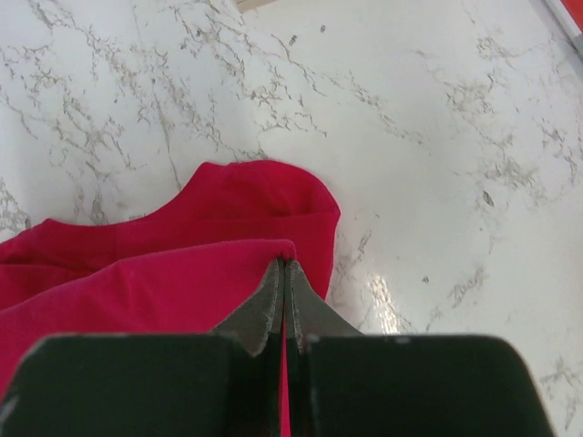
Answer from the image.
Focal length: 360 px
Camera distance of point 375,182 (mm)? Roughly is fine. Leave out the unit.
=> 285
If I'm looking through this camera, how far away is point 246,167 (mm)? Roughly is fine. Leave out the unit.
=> 284
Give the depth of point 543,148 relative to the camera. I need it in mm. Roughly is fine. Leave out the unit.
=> 279
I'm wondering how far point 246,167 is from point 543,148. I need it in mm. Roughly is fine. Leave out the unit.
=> 236
